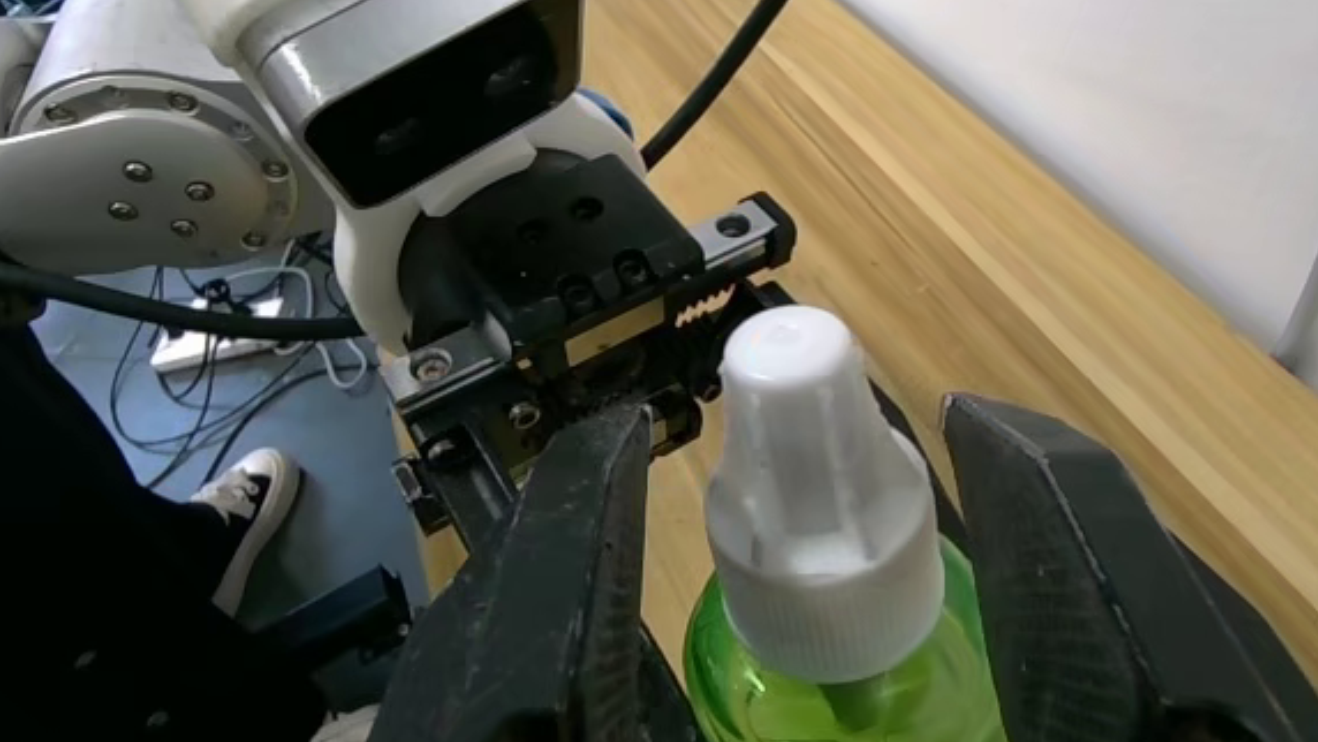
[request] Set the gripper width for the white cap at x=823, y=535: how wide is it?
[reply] About 25 mm.
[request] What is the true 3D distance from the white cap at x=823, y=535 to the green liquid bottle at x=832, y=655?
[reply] About 16 mm.
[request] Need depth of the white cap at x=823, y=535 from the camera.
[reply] About 94 mm.
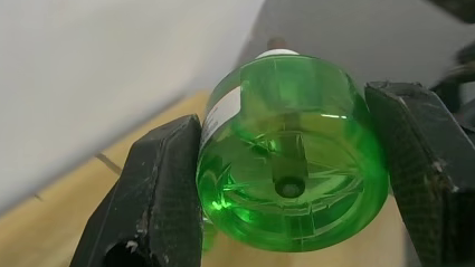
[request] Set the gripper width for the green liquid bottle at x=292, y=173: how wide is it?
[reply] About 39 mm.
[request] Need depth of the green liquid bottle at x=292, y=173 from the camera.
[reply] About 96 mm.
